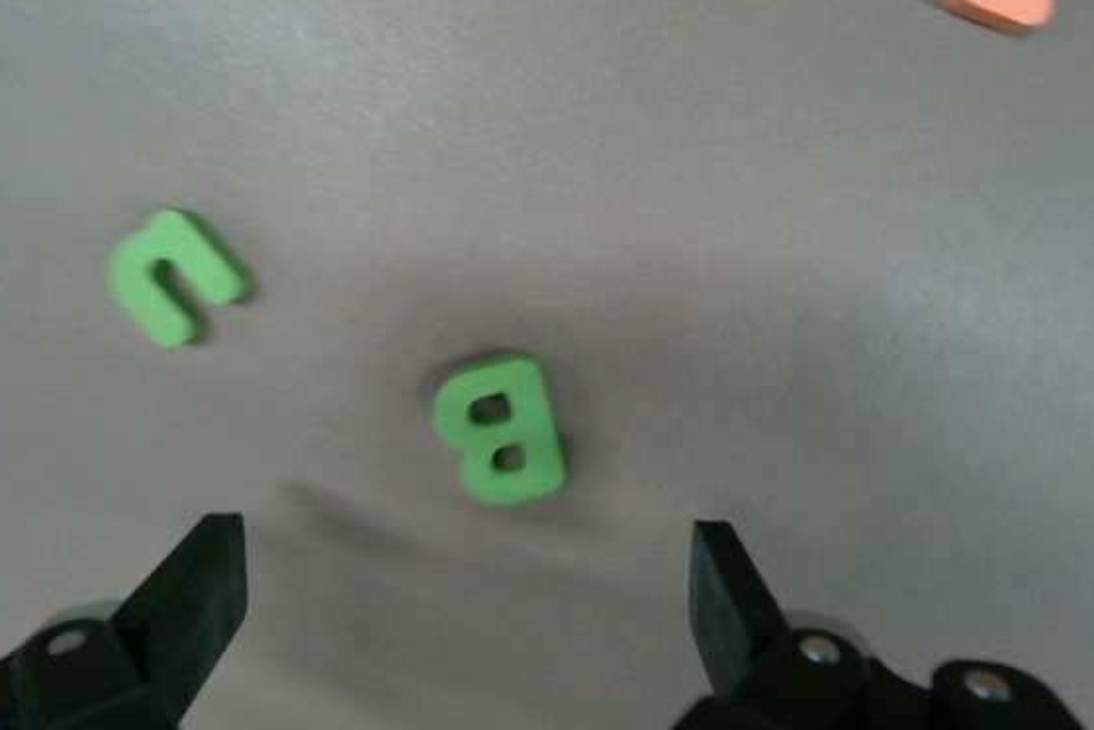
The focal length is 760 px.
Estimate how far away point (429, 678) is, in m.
0.188
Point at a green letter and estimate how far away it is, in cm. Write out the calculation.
Position in the image: (492, 408)
Opposite edges: (478, 362), (515, 502)
Size in the image = √((515 − 478)² + (502 − 362)²) = 145 px
Real size ≈ 3.5 cm
Distance from the camera = focal length × real size / size in the image = 760 × 3.5 / 145 = 18.3 cm
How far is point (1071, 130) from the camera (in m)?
0.176
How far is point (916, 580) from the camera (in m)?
0.186
